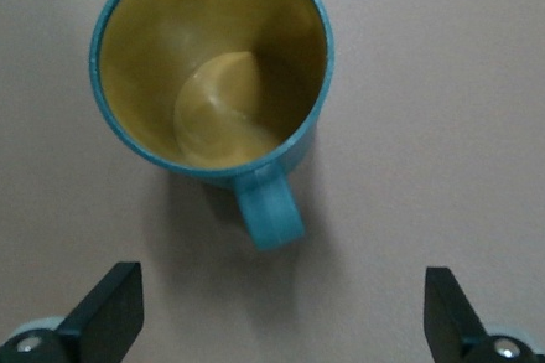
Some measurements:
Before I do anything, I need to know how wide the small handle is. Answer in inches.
~0.7 inches

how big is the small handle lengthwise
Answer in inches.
~1.0 inches

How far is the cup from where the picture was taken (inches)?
~9.2 inches

